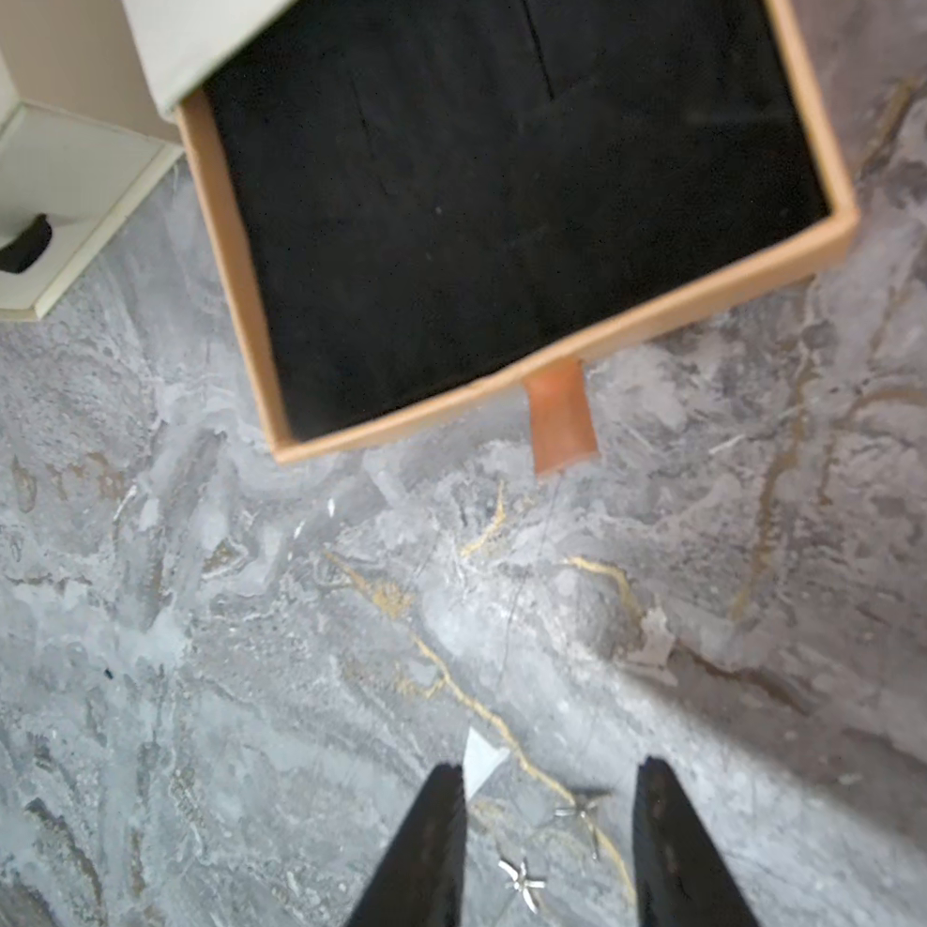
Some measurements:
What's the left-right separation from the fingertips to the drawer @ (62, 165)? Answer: Best guess: 10.9 cm left.
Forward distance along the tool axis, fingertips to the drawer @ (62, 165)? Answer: Around 8.5 cm forward.
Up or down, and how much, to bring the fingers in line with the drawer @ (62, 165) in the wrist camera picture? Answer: It's 7.7 cm up.
